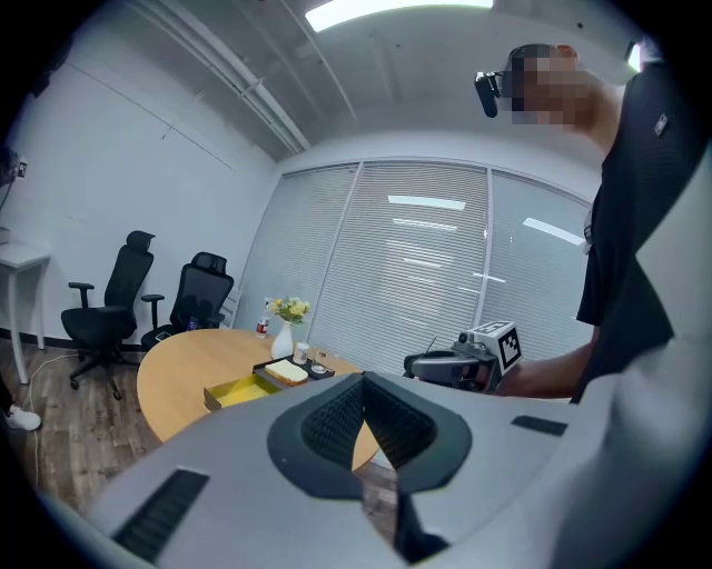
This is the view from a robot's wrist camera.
From the viewpoint of this photo, the point at (384,345) is 1.06 m away.
The depth of the point at (406,265) is 1.10 m.
Seen from the camera, the point at (299,255) lies at a depth of 1.46 m.
The segment joining the point at (406,265) and the point at (325,298) has a length of 0.65 m.
The depth of the point at (325,298) is 1.28 m.
The distance between the lens and the point at (473,157) is 1.03 m.
The nearer to the camera, of the point at (397,192) and the point at (289,265), is the point at (397,192).
